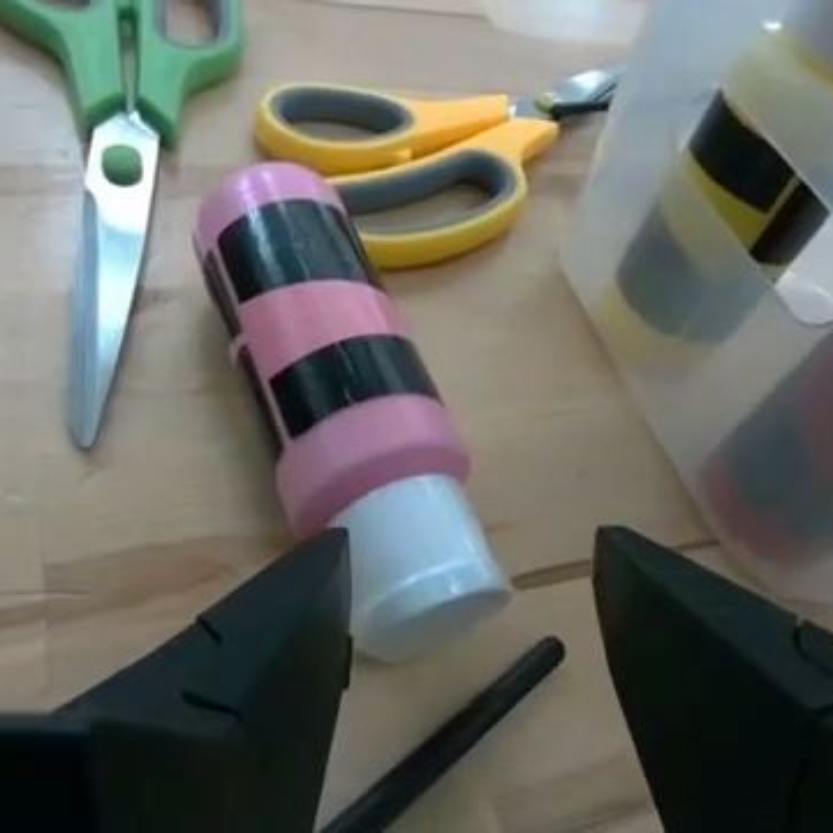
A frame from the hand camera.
Were the wrist camera rolled upside down about its lens axis, would the pink-and-black paint bottle at pixel (325,396) show up to the right or left of the yellow-and-black bottle at pixel (753,160)?
Answer:
right
Which direction, left or right as seen by the camera, moves the pink-and-black paint bottle at pixel (325,396) horizontally farther from the yellow-and-black bottle at pixel (753,160)?
Answer:
left
